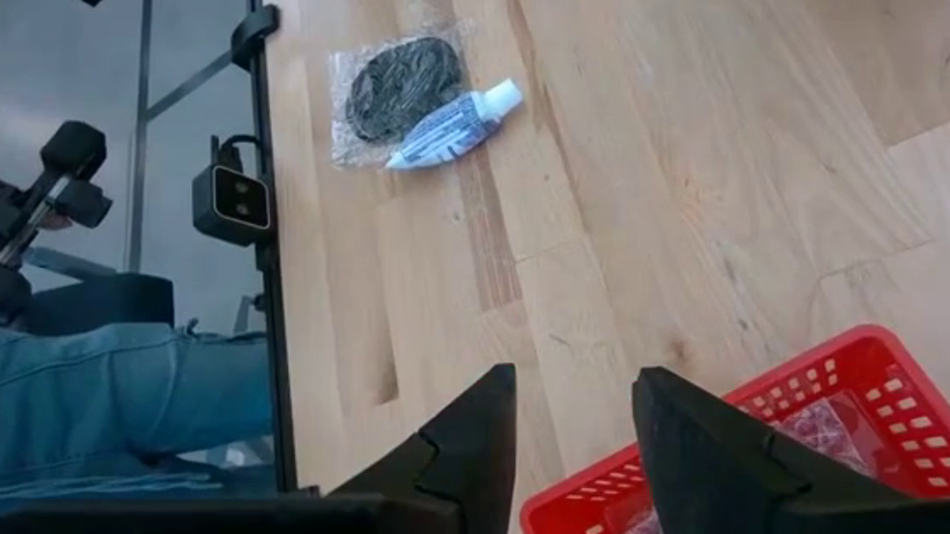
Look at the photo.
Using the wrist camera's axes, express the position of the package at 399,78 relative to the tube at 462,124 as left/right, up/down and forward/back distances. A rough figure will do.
5cm to the left, then 5cm up, then 5cm forward

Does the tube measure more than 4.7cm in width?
no

